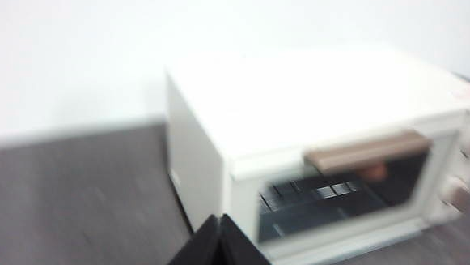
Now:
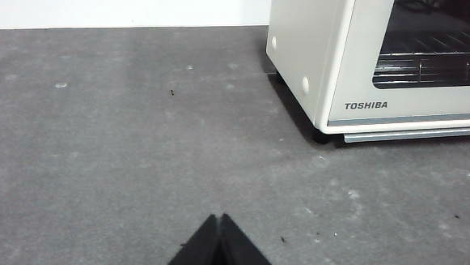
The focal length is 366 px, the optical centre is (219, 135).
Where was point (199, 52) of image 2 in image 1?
[107, 167]
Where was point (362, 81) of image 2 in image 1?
hidden
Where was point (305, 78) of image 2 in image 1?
hidden
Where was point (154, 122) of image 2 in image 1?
out of view
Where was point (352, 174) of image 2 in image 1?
out of view
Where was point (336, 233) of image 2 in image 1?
out of view
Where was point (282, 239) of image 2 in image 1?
out of view
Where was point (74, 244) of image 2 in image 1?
out of view
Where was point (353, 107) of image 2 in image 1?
hidden
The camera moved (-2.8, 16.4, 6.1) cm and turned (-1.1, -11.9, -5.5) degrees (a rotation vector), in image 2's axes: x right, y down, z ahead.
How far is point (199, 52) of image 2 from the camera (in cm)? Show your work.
Match in image 1: (107, 167)
Lens distortion: small
Without the rotation = (107, 167) rotated by (1.1, 11.9, 5.5) degrees = (184, 152)
Shift in y = 152 - 52 = 100 px
Pixels from centre = 152 - 135 = 17 px
Depth = (focal length × move down - pixels from centre × move ahead) / shift = (366 × 16.4 - 17 × 6.1) / 100 = (6002.4 - 103.7) / 100 = 5898.7 / 100 = 59.0 cm
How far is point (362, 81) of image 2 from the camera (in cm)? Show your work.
Match in image 1: hidden, so can't triangulate
Depth by eye ≈ 32.3 cm
